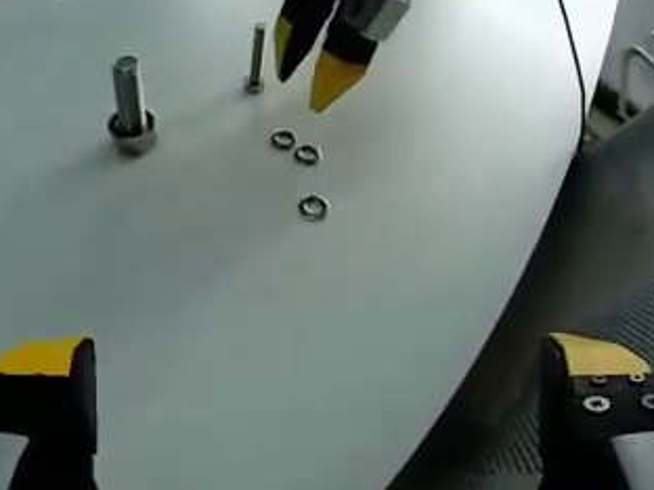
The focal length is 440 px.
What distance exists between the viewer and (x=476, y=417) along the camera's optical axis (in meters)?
0.22

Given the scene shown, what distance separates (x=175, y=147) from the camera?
0.29m

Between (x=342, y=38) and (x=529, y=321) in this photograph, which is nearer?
(x=342, y=38)

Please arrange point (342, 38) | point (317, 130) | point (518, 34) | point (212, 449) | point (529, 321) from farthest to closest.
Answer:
point (518, 34) > point (317, 130) > point (529, 321) > point (342, 38) > point (212, 449)

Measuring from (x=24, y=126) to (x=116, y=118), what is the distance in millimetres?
86

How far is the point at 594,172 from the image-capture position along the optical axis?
1.171 feet

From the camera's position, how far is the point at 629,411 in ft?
0.24

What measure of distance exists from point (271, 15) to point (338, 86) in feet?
0.79

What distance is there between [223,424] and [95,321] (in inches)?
3.33

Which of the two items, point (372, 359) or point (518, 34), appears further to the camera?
point (518, 34)

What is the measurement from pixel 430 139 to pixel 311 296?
0.18 meters

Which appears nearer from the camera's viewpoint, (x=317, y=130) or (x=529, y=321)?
(x=529, y=321)

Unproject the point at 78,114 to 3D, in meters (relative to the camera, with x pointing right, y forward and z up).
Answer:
(-0.192, 0.292, 0.093)

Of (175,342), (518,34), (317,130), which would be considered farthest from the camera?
(518,34)

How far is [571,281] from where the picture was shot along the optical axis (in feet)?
0.95

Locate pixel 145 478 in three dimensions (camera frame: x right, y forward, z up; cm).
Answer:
(-7.8, 17.1, -11.1)

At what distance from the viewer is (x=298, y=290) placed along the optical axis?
24.8 cm

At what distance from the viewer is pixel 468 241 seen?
293 millimetres

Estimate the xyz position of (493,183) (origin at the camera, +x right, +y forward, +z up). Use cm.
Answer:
(13.3, 33.5, 4.5)

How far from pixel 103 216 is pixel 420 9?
48.6 cm

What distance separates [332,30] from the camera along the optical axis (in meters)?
0.24

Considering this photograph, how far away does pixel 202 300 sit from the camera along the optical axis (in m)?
0.23

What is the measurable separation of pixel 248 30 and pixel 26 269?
32.1 cm
